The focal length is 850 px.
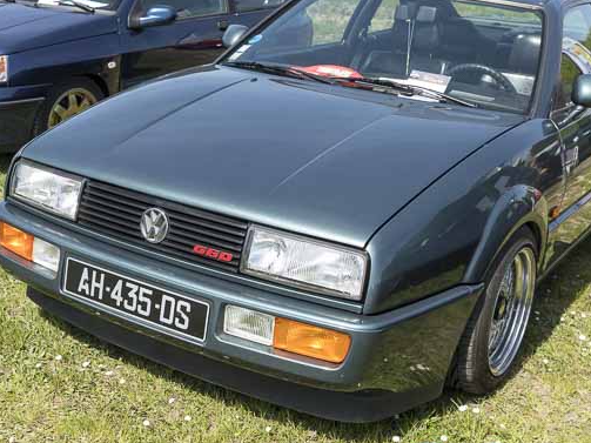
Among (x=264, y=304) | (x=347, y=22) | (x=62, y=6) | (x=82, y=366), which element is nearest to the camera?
(x=264, y=304)

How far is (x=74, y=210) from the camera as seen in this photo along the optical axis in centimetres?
290

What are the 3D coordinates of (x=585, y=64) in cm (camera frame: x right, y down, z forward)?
(135, -73, 405)

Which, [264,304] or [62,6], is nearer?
[264,304]

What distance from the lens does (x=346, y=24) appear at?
419cm

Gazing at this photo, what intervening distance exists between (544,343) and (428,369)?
3.81ft

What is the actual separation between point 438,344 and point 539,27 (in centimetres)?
169

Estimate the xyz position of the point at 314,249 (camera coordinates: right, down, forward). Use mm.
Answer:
(55, 83, 2543)

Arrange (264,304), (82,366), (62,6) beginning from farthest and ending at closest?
(62,6), (82,366), (264,304)

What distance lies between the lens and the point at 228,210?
8.63ft

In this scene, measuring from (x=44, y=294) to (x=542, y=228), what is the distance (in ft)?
6.21

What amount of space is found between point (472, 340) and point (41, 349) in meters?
1.60

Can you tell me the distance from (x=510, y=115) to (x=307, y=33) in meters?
1.20

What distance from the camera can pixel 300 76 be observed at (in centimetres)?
378

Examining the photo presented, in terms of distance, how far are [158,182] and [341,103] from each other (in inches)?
38.1

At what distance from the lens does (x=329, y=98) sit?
348 cm

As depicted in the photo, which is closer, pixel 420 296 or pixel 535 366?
pixel 420 296

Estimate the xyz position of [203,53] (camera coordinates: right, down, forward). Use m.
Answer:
(-0.67, -1.22, 6.16)

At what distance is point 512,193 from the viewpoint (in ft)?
9.85

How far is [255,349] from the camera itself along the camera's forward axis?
8.44 ft

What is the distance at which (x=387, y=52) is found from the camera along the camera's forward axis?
3831 mm

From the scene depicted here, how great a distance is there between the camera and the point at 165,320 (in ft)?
8.79

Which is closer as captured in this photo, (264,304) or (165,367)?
(264,304)
